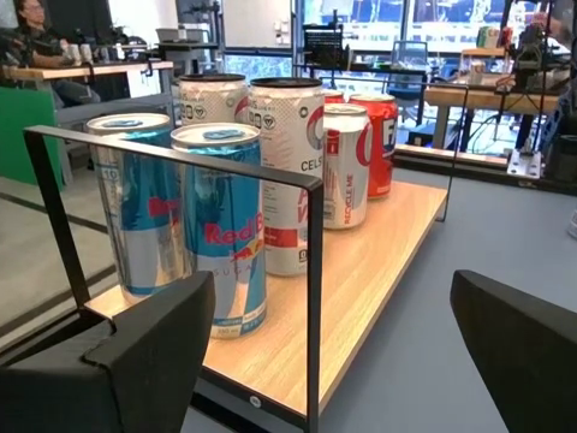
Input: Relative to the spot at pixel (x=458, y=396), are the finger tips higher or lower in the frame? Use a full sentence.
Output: In the frame, the finger tips appear higher than the spot at pixel (x=458, y=396).
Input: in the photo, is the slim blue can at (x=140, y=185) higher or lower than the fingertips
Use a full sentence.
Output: In the photo, the slim blue can at (x=140, y=185) appears higher than the fingertips.
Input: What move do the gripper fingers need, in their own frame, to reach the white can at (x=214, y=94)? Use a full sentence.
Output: In gripper coordinates, the offset from the fingertips to the white can at (x=214, y=94) is 0.074 m left, 0.045 m up and 0.216 m forward.
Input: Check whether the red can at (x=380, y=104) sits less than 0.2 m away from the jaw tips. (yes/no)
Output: No.
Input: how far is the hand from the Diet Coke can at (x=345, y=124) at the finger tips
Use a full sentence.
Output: Measured at the fingertips, my distance to the Diet Coke can at (x=345, y=124) is 0.280 m.
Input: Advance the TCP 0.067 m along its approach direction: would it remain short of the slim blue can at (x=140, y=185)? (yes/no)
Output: Yes.
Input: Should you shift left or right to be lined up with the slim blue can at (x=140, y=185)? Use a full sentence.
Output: Relative to the end effector, the slim blue can at (x=140, y=185) falls on the left.
